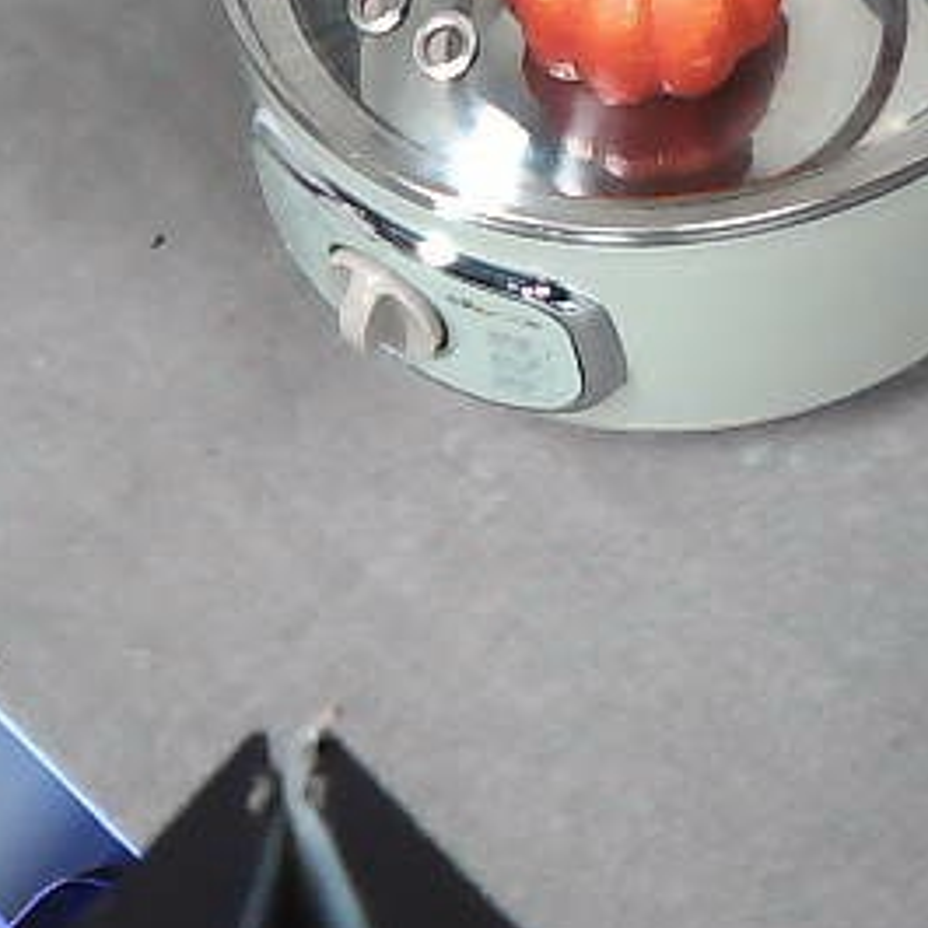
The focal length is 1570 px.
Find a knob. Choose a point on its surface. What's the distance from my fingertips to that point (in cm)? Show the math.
Where the fingertips would meet: at (289, 772), depth ≈ 13.4 cm
Knob: at (383, 313), depth ≈ 41.8 cm
Ahead = object depth − fingertip depth = 41.8 − 13.4 = 28.4 cm
Right of the fingertips ≈ 2.5 cm
Down from the fingertips ≈ -6.7 cm
Distance = √(ahead² + right² + down²) = √(28.4² + 2.5² + (-6.7)²) = 29.3 cm
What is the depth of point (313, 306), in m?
0.530
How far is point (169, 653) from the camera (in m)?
0.498
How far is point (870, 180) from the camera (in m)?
0.350
